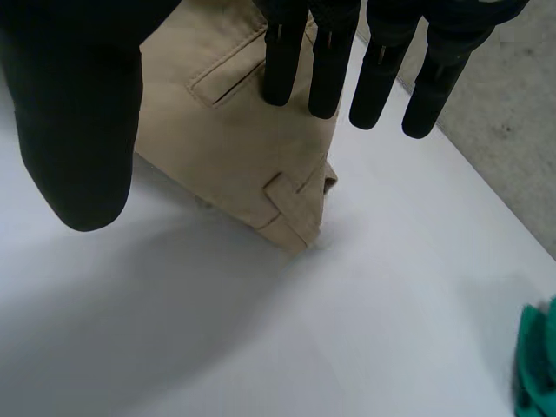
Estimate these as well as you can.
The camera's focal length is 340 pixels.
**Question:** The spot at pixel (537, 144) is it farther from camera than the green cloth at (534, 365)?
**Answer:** yes

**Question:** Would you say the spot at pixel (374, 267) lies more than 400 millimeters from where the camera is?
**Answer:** no

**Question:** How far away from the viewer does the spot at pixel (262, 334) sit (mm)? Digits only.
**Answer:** 172

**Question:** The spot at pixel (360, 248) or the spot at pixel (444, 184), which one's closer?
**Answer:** spot at pixel (360, 248)

